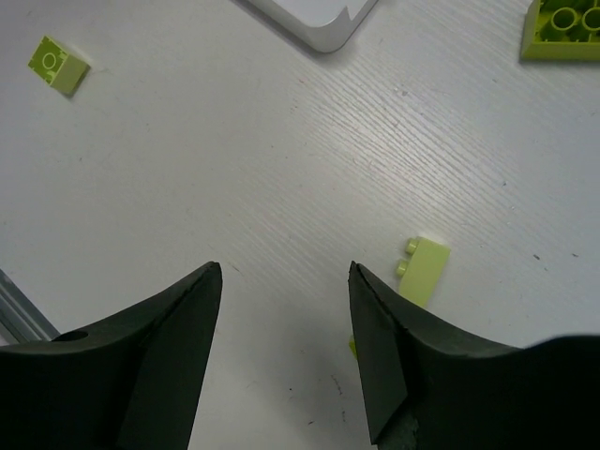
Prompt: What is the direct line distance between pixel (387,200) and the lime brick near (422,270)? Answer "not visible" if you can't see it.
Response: about 0.059 metres

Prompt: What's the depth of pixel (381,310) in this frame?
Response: about 0.095 metres

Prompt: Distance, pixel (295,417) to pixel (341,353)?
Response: about 0.062 metres

